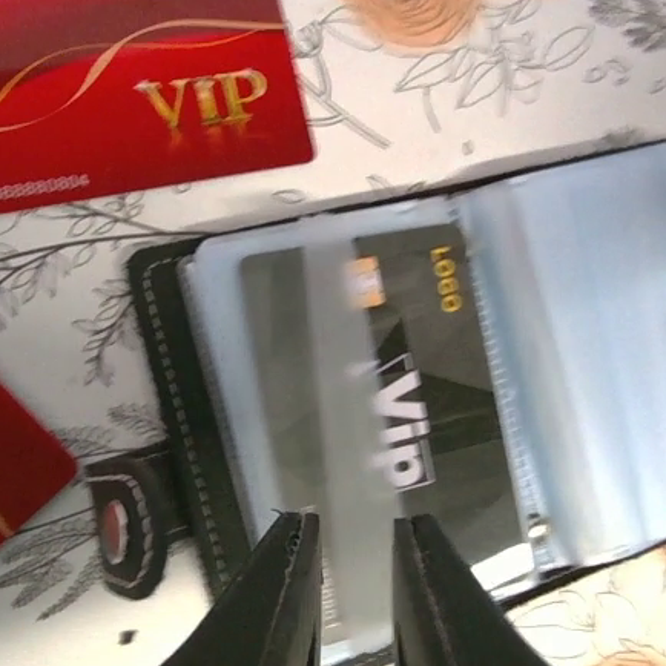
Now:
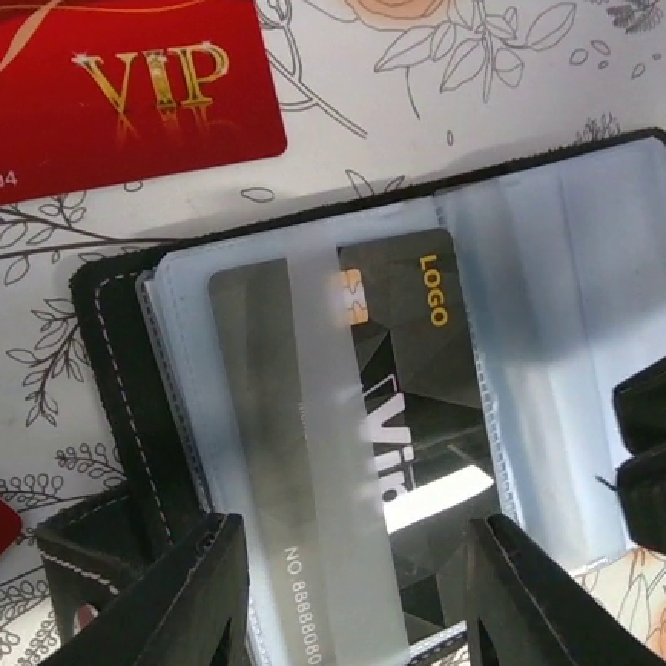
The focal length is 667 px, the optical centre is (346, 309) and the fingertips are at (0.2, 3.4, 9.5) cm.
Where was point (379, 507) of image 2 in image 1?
[391, 476]
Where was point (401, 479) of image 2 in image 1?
[413, 452]
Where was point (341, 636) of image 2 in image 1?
[352, 594]
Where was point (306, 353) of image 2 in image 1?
[322, 330]
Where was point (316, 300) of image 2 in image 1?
[333, 283]
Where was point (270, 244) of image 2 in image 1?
[292, 235]
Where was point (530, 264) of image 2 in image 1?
[541, 258]
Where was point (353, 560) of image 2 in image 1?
[365, 523]
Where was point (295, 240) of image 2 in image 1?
[314, 231]
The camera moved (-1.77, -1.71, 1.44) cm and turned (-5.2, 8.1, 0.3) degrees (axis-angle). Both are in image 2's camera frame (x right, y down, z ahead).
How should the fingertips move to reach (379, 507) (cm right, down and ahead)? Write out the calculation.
Same point in image 1: (391, 476)
Lens distortion: small
Without the rotation = (391, 476) rotated by (5.2, -8.1, -0.3) degrees = (297, 413)
Shift in y = 413 - 507 = -94 px
Pixels from centre = 413 - 309 = 104 px
Depth = (focal length * move down - pixels from centre * move ahead) / shift = (667 * (-1.71) - 104 * 1.44) / (-94) = (-1140.57 - 149.76) / (-94) = -1290.33 / (-94) = 13.7 cm
Right of the camera = (x - centre x) * depth / focal length = (379 - 346) * 13.7 / 667 = 0.7 cm
Down from the camera = (y - centre y) * depth / focal length = (507 - 309) * 13.7 / 667 = 4.1 cm
From the fingertips = (right, down, depth) - fingertips = (0.7, 4.1, 13.7) - (0.2, 3.4, 9.5) = (0.5, 0.7, 4.2) cm
Would the fingertips close on that exact spot? no
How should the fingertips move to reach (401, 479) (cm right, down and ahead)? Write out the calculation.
Same point in image 1: (413, 452)
Lens distortion: small
Without the rotation = (413, 452) rotated by (5.2, -8.1, -0.3) degrees = (319, 389)
Shift in y = 389 - 479 = -90 px
Pixels from centre = 389 - 309 = 80 px
Depth = (focal length * move down - pixels from centre * move ahead) / shift = (667 * (-1.71) - 80 * 1.44) / (-90) = (-1140.57 - 115.2) / (-90) = -1255.77 / (-90) = 14.0 cm
Right of the camera = (x - centre x) * depth / focal length = (401 - 346) * 14.0 / 667 = 1.2 cm
Down from the camera = (y - centre y) * depth / focal length = (479 - 309) * 14.0 / 667 = 3.6 cm
From the fingertips = (right, down, depth) - fingertips = (1.2, 3.6, 14.0) - (0.2, 3.4, 9.5) = (1.0, 0.2, 4.5) cm
Would the fingertips close on that exact spot? no
